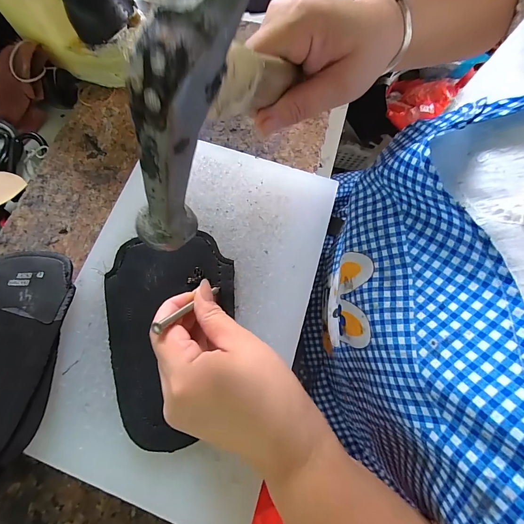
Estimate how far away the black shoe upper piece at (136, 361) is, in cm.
24.8
